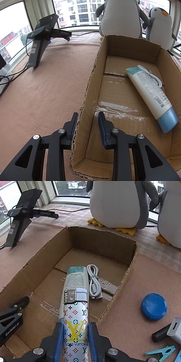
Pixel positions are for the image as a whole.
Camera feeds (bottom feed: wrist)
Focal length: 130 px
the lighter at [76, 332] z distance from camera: 10.0 cm
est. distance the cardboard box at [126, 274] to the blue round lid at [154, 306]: 8.2 cm
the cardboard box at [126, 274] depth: 18.7 cm
